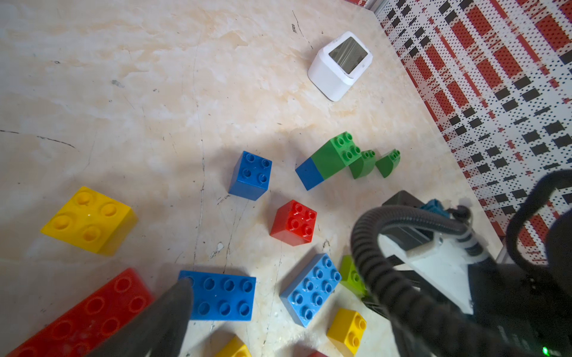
Prompt: What would you say the width of the green brick seen at x=338, y=153 is? No need to be exact. Write numbers in words.
Response: three centimetres

Prompt: Compute the real length of the green brick seen at x=338, y=153. No need to be exact. Write numbers in words.
Response: five centimetres

Prompt: What distance is the blue square brick seen at x=251, y=174 from the camera at? No need to be exact. Write numbers in words.
Response: nineteen centimetres

